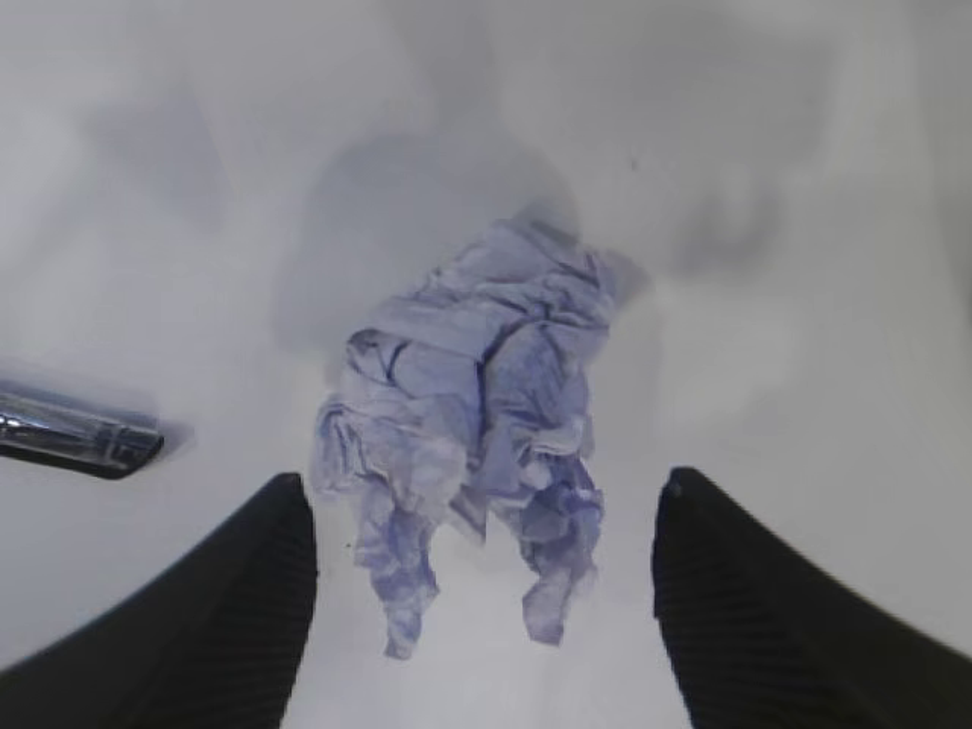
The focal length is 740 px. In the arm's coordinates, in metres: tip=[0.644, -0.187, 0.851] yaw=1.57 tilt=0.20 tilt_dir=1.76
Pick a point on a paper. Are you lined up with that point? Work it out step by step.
Paper: at (473, 400)
Where the gripper would land: (466, 452)
Error right in the image ≈ 0.002 m
Error up in the image ≈ 0.009 m
Image right, in the arm's axes = (cos(yaw), sin(yaw)) = (cos(1.57), sin(1.57)) = (0.001, 1.000)
Image up, in the arm's axes = (-sin(yaw), cos(yaw)) = (-1.000, 0.001)
Move = error right × image right + error up × image up = 0.002 × (0.001, 1.000) + 0.009 × (-1.000, 0.001) = (-0.009, 0.002) m
Target = tip + move = (0.644, -0.187) + (-0.009, 0.002) = (0.635, -0.185) m
Length of the move = √((-0.009)² + 0.002²) = 0.009 m
Lined up (within 0.02 m)? 0.009 < 0.02, so yes
